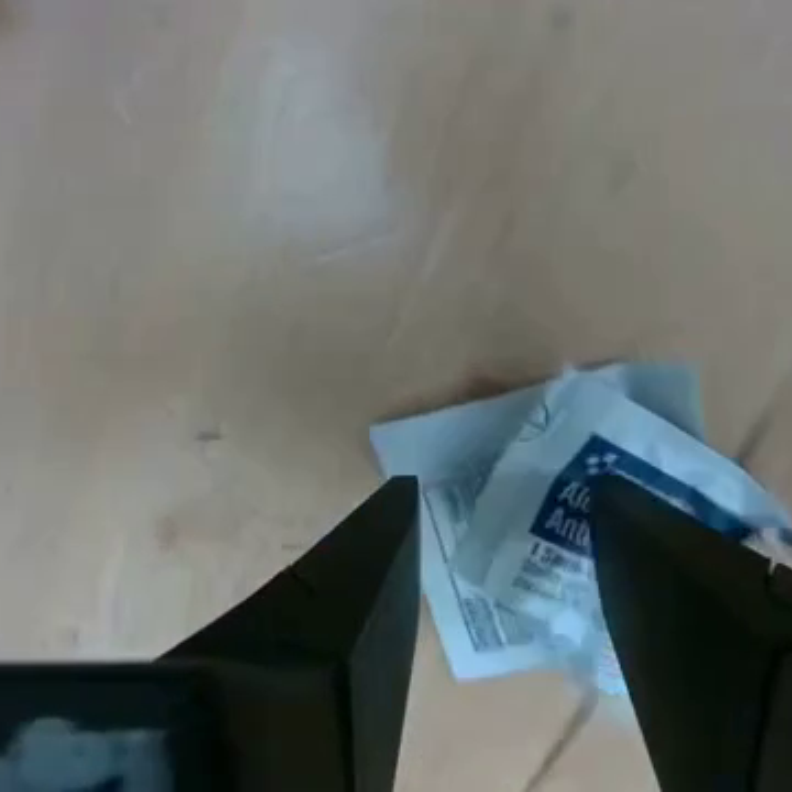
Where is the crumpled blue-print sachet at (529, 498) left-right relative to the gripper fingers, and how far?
0.1 cm to the right

